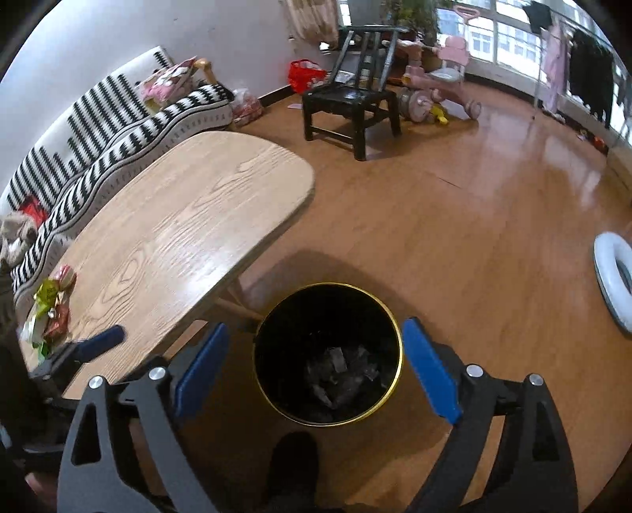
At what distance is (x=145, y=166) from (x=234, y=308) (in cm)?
87.6

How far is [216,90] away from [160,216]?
920mm

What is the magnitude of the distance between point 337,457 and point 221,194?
612mm

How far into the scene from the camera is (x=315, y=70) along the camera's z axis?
1.648m

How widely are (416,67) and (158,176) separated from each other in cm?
137.7

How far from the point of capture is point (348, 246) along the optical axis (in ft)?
2.571

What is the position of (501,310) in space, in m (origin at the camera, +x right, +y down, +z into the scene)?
(0.546, 0.152, 0.553)

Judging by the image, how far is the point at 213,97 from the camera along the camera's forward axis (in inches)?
33.84

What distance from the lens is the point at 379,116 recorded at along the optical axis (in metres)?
1.002

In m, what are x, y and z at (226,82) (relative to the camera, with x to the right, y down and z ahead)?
(-0.703, -1.375, 1.415)

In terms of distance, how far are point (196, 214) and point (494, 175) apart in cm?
119.8

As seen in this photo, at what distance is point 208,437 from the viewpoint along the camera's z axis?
1.600ft

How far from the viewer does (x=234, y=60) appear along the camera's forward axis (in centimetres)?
132.8

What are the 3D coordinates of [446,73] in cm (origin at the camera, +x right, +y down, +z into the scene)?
(83.5, -119.8, 103.8)

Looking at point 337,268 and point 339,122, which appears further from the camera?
point 339,122

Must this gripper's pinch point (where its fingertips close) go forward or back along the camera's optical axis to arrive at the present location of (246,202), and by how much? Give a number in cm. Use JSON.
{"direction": "forward", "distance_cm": 17.1}

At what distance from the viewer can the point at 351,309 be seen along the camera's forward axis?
0.466 metres

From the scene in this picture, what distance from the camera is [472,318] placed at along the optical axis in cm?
56.7

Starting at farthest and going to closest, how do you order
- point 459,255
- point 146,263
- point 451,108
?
point 451,108, point 459,255, point 146,263

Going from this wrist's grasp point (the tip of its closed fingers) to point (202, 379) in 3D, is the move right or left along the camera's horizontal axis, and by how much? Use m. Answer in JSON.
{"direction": "left", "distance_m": 0.045}

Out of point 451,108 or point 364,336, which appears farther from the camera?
point 451,108

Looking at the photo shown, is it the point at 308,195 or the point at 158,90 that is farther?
the point at 158,90

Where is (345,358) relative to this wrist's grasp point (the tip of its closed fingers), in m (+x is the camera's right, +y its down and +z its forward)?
(0.064, 0.192, 0.394)

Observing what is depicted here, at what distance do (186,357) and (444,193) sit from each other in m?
0.998

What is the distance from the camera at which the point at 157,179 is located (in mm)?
430

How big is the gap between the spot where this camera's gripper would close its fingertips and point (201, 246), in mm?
208

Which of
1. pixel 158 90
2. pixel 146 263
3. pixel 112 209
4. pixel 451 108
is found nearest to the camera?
pixel 146 263
